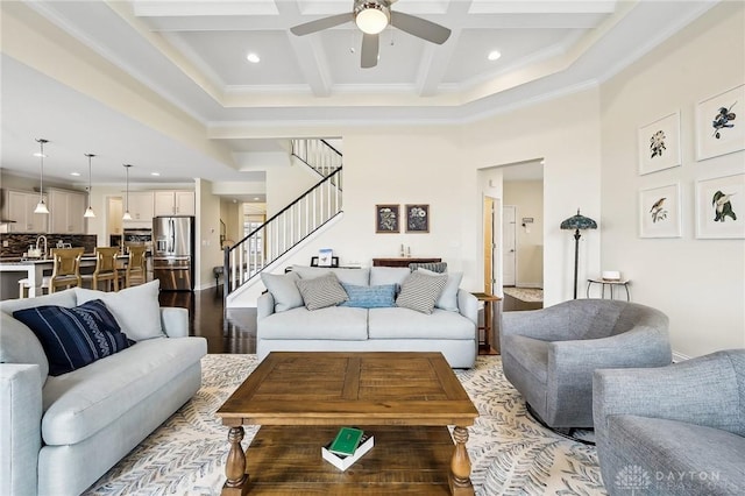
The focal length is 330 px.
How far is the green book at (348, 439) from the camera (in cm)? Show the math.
Edges: (355, 428), (338, 455)
True span ≈ 15.0 cm
Apparent span = √((355 − 338)² + (455 − 428)²) = 32 px
Distance from the camera = focal length × true span / apparent span = 330 × 15.0 / 32 = 154.7 cm
